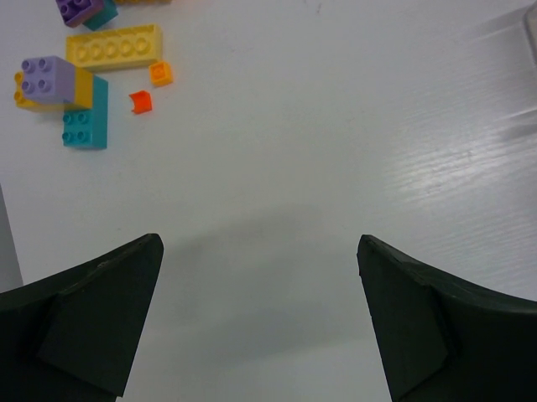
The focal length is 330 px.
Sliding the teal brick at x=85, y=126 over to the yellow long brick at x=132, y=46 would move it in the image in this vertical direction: up.
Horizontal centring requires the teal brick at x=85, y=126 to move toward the right.
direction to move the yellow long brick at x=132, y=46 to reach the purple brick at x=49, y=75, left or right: left
